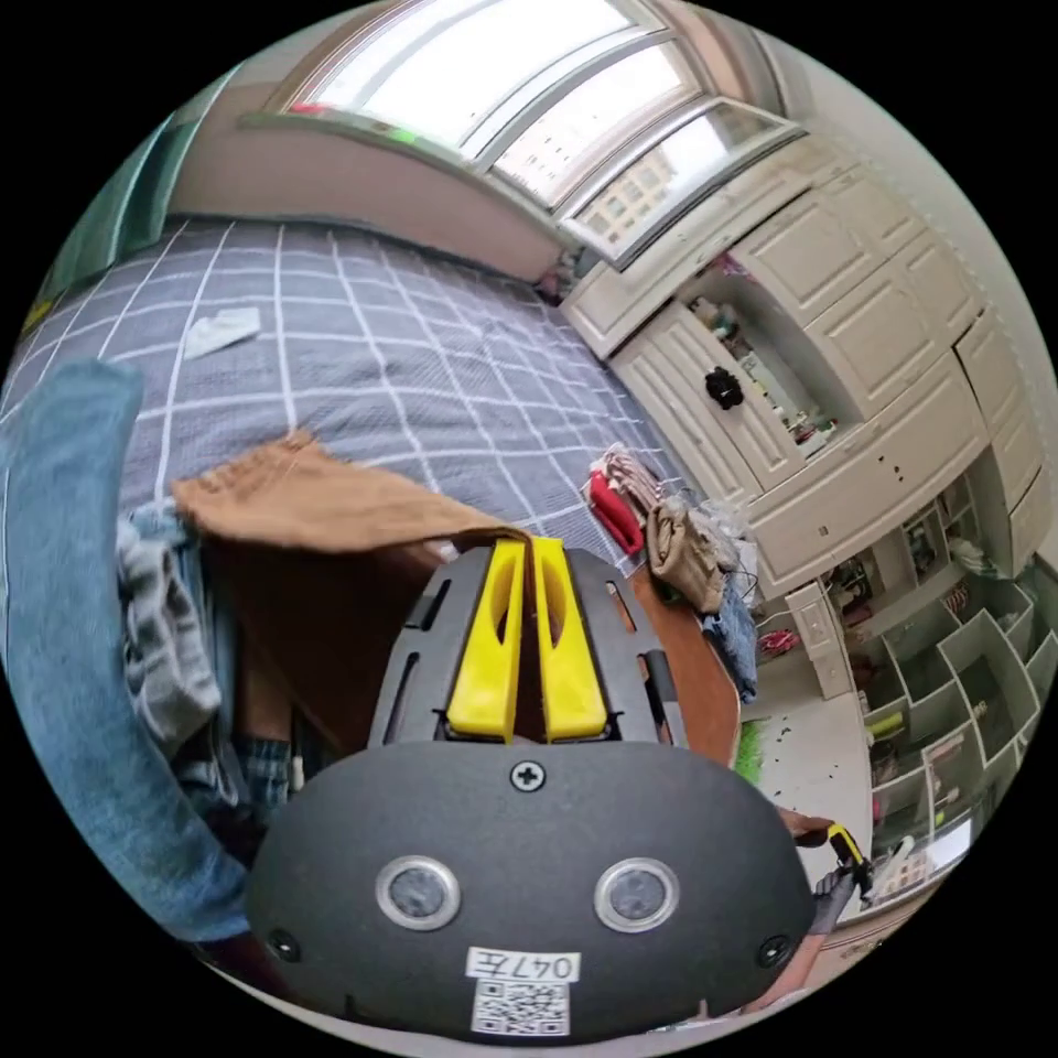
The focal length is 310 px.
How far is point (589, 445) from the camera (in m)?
1.993
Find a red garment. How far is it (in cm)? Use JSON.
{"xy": [615, 516], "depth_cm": 163.5}
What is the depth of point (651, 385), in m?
2.991
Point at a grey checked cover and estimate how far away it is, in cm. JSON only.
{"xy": [457, 380], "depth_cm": 139.7}
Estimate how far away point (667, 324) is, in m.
2.656
